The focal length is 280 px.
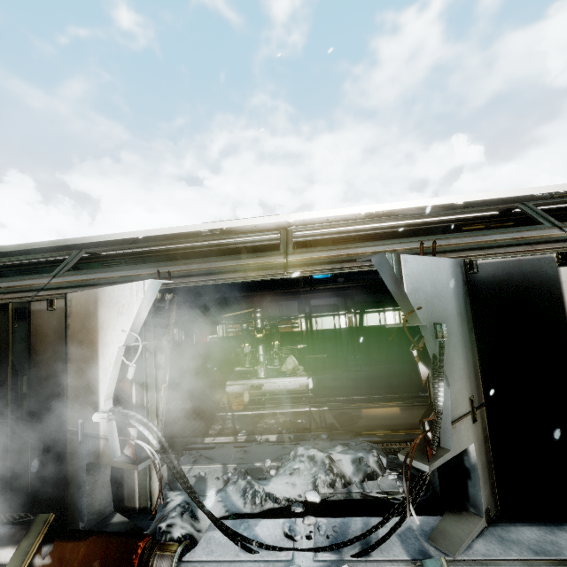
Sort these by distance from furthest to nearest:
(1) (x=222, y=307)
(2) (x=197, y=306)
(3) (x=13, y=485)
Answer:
(1) (x=222, y=307), (2) (x=197, y=306), (3) (x=13, y=485)

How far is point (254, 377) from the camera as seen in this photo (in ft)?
32.7

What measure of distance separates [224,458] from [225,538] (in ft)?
8.38

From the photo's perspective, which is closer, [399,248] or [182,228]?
[399,248]

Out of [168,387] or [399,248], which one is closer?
[399,248]

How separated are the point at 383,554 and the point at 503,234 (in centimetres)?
390

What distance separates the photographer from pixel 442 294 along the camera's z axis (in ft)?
9.42

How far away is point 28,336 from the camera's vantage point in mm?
3896

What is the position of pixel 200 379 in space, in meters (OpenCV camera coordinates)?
(-3.06, 3.55, 10.47)

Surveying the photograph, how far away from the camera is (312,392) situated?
9.18 m

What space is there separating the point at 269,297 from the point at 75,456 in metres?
7.94

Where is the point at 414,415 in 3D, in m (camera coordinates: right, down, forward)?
(3.11, 3.15, 6.75)

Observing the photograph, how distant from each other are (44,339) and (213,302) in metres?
7.19

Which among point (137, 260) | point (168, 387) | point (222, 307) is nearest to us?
point (137, 260)

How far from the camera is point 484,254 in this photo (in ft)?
11.5

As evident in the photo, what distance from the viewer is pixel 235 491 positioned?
354cm

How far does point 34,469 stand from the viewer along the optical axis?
3.72 meters

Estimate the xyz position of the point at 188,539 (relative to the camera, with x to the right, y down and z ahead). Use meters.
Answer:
(-0.96, 2.56, 2.84)

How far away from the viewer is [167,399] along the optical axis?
9.66 metres

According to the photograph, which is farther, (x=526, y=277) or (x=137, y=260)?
(x=137, y=260)

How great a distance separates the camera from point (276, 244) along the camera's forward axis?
838cm

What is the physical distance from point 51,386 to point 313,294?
26.8 ft

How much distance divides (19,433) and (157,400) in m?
1.81
